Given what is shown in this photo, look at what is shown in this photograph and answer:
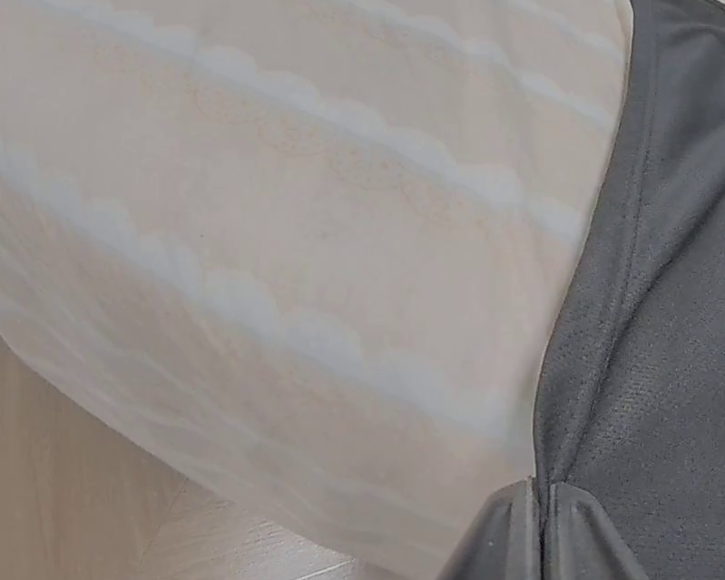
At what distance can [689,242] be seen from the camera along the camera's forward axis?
15.9cm

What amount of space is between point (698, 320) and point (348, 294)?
5.00 inches

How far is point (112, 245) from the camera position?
16.4cm

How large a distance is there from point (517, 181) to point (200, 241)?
0.110 metres

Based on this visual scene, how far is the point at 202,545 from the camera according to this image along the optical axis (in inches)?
18.99

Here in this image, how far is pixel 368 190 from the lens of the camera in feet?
0.518

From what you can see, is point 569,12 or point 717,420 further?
point 569,12

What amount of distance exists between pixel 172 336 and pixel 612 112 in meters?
0.211

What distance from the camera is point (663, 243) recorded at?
15.2 centimetres

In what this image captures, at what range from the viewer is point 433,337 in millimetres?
140

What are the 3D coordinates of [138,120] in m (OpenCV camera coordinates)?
(-0.085, -0.058, 0.170)

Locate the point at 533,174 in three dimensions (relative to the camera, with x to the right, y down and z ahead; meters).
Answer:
(0.063, -0.044, 0.167)

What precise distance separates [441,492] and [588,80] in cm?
20.4

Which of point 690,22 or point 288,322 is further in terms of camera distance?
point 690,22

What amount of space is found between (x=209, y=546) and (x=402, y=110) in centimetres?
48.7

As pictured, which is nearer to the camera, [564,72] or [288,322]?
[288,322]

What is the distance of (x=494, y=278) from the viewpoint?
145mm

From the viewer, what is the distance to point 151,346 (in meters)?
0.186

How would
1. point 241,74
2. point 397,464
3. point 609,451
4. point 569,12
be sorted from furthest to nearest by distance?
point 569,12 > point 241,74 > point 397,464 > point 609,451

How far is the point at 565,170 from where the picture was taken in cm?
17.0

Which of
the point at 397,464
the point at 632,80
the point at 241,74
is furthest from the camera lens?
the point at 632,80

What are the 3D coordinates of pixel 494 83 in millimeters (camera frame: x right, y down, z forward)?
(54, -91, 191)

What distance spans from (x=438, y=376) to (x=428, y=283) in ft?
0.093
